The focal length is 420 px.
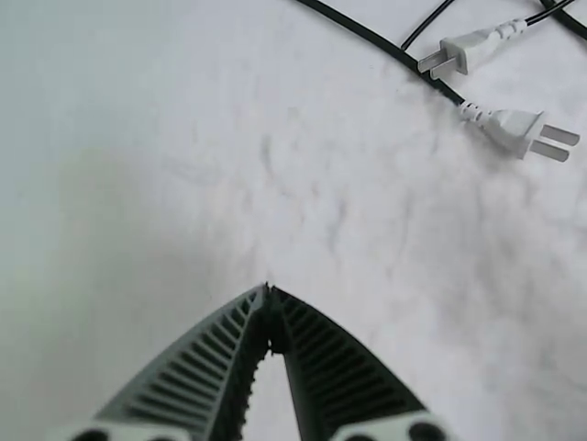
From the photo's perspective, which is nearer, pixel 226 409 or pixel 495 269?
pixel 226 409

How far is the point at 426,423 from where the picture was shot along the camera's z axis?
0.247 feet

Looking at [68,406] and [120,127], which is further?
[120,127]

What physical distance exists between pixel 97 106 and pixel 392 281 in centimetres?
16.5

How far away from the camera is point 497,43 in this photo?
0.181m

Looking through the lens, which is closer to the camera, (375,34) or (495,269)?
(495,269)

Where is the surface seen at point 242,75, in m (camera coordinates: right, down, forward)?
(-0.021, -0.068, 0.203)

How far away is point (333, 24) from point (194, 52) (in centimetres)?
7.0

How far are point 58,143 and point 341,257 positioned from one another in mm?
149

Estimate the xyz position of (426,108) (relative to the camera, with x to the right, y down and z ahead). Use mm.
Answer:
(63, -48, 187)

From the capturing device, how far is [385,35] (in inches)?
7.83

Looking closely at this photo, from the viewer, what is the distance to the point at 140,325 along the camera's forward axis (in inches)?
7.21

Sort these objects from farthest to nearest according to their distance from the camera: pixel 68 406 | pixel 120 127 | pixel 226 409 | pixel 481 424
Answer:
pixel 120 127
pixel 68 406
pixel 481 424
pixel 226 409

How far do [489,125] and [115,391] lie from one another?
195 millimetres

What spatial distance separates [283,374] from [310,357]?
80 mm

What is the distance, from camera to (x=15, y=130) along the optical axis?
0.212 metres

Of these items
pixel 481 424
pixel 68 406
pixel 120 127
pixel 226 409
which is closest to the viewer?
pixel 226 409

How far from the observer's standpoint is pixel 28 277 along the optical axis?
7.66 inches

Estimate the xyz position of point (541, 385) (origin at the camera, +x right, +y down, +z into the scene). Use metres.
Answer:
(0.098, 0.065, 0.159)

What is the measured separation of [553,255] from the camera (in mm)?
168

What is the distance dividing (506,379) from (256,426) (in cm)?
10.0

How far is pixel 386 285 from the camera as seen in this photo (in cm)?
17.4

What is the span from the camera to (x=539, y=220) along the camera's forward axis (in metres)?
0.171
